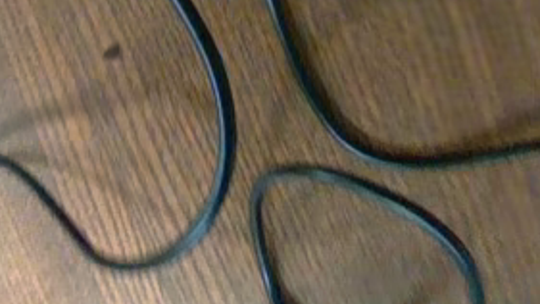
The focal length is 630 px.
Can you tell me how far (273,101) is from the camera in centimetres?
17.9

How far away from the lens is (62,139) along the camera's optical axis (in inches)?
7.20

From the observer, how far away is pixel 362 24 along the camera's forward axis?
6.85 inches

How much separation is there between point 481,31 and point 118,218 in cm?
11.3

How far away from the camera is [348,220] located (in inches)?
7.25

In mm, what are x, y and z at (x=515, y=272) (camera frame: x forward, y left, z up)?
(185, -67, -34)

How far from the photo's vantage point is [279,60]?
17.6 cm

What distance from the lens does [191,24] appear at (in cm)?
17.4

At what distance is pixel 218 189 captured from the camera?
183mm

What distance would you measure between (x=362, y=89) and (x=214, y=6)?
0.152 ft

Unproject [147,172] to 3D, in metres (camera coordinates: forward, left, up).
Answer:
(0.184, 0.037, -0.006)

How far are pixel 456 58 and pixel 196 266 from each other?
3.65 inches

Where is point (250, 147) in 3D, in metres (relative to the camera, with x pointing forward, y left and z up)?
(0.181, 0.006, 0.001)

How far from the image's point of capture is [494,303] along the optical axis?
18.7 cm

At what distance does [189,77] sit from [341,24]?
4.4 centimetres

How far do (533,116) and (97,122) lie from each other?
11.9cm

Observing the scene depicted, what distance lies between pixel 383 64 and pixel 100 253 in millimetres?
100

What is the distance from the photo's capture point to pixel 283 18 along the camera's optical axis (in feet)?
0.568
